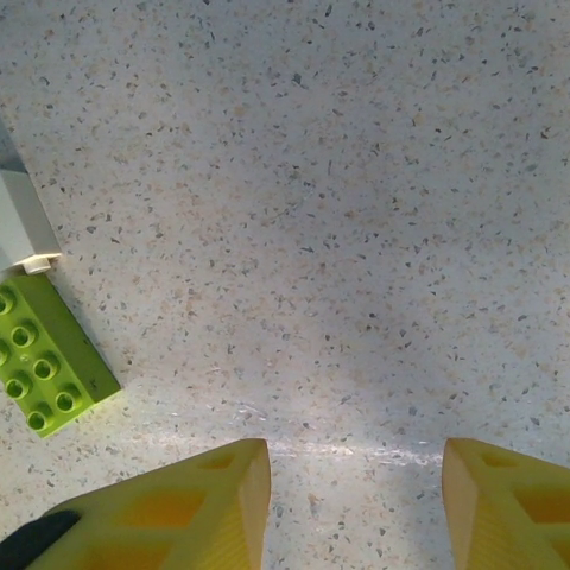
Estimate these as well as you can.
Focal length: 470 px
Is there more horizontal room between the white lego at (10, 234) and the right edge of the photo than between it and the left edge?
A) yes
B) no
A)
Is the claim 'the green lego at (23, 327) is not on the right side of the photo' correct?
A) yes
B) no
A)
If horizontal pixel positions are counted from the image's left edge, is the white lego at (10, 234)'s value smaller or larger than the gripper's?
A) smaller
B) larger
A)
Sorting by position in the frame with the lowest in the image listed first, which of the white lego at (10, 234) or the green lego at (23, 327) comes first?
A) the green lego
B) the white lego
A)
